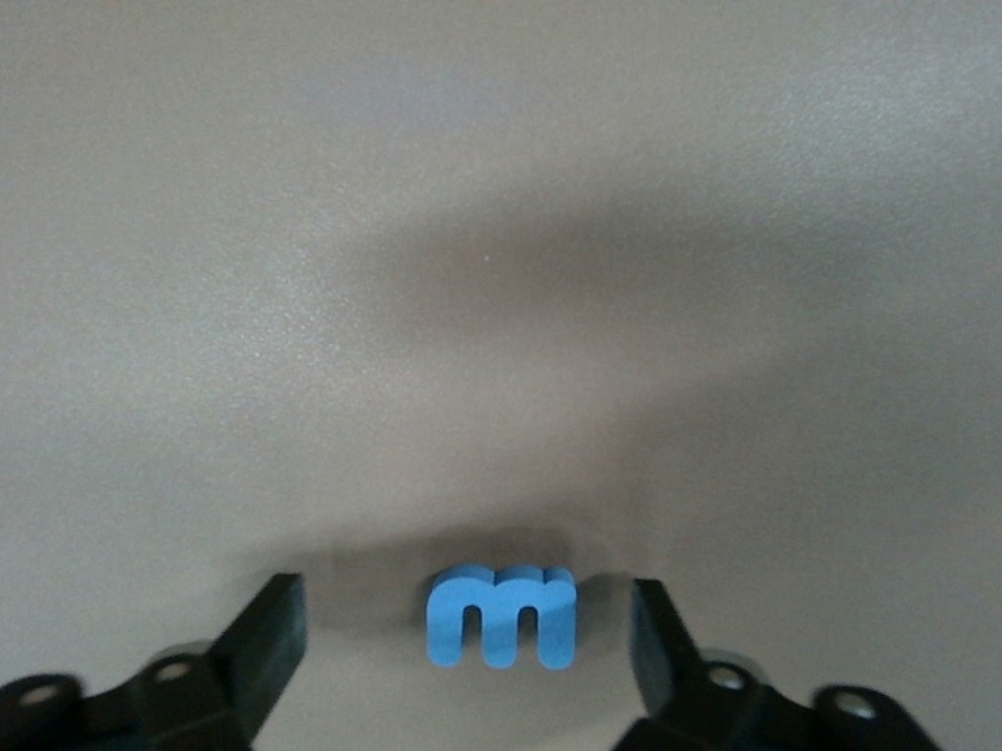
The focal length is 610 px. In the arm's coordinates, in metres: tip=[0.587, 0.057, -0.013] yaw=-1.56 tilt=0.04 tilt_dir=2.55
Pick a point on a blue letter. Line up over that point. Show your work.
Blue letter: pixel (509, 590)
Where the gripper would land: (467, 611)
Offset right in the image: about 0.011 m
Offset up in the image: about 0.013 m
Image right, in the arm's axes = (cos(yaw), sin(yaw)) = (cos(-1.56), sin(-1.56)) = (0.011, -1.000)
Image up, in the arm's axes = (-sin(yaw), cos(yaw)) = (1.000, 0.011)
Move = offset right * image right + offset up * image up = 0.011 * (0.011, -1.000) + 0.013 * (1.000, 0.011) = (0.013, -0.011) m
Target = tip + move = (0.587, 0.057) + (0.013, -0.011) = (0.600, 0.046) m
Length of the move = sqrt(0.013^2 + (-0.011)^2) = 0.017 m
Lined up before moving (within 0.02 m)? 0.017 < 0.02, so yes
